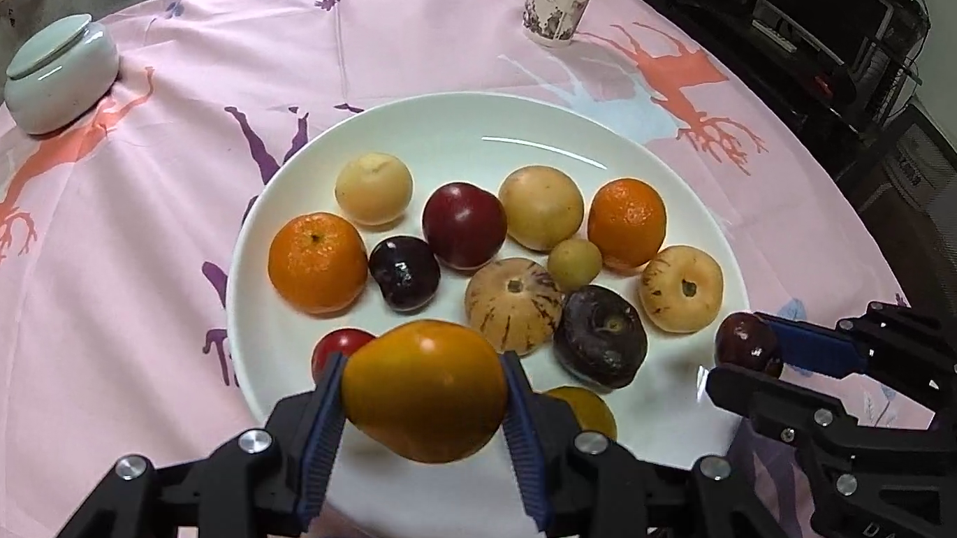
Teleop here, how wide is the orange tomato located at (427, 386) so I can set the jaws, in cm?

4.1 centimetres

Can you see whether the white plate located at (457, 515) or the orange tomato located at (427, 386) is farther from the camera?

the white plate

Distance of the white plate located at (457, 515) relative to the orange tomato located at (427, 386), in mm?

81 millimetres

